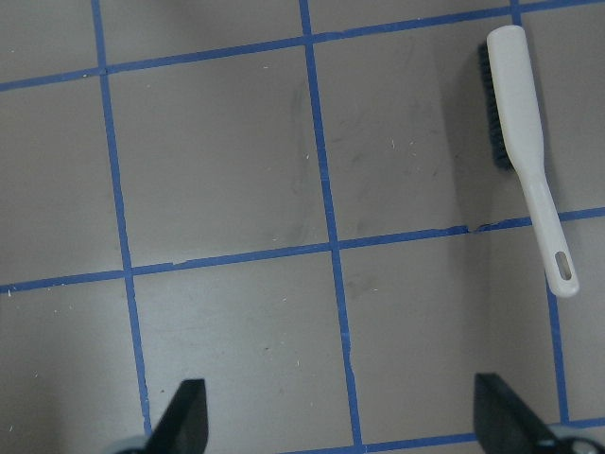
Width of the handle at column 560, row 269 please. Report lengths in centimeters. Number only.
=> 2.5
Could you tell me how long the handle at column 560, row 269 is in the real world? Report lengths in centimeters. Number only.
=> 11.9
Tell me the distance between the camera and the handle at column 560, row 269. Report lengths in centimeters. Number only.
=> 41.5
